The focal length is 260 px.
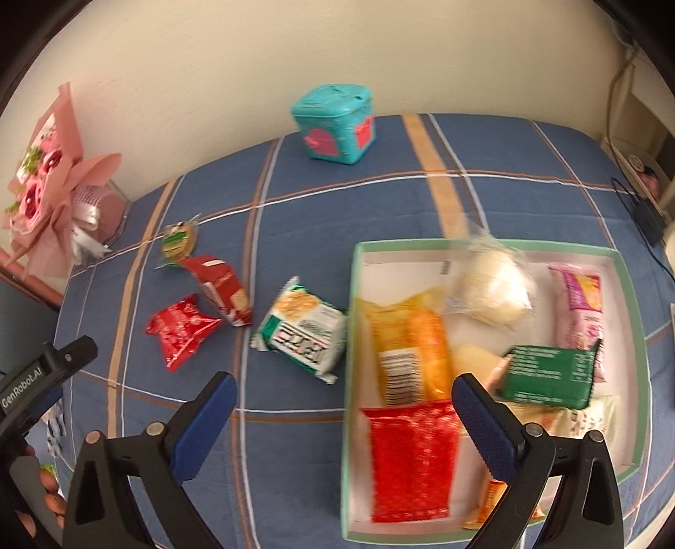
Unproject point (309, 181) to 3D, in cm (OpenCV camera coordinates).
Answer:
(-3.8, -13.8, 28.9)

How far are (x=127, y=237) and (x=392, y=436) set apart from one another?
52.2cm

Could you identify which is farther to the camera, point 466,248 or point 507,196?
point 507,196

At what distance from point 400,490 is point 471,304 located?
134mm

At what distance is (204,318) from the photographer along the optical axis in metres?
0.217

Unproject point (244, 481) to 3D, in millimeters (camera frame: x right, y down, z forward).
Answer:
(-85, 162, 175)

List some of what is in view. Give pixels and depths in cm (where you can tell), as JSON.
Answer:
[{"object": "bouquet", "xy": [51, 186]}, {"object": "red carton", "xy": [226, 294], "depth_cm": 19.9}, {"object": "yellow packet", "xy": [405, 346], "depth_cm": 14.8}, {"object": "shallow green-rimmed tray", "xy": [352, 321], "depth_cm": 18.3}, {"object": "teal box", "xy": [336, 123], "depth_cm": 23.3}, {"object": "red snack packet", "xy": [182, 332], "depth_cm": 20.1}]

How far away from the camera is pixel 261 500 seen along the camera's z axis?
0.166 metres

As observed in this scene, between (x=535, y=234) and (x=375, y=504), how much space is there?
0.283m

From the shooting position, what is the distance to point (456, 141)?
277 millimetres

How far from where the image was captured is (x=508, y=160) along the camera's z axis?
0.251m

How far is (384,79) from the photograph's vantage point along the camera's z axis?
11.57 inches

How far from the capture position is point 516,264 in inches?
6.09

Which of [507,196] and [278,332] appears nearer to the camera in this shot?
[278,332]

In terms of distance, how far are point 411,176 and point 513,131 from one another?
0.227 m

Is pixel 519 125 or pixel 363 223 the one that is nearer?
pixel 363 223

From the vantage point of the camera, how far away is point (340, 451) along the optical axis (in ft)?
0.577

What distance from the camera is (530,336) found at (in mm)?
176
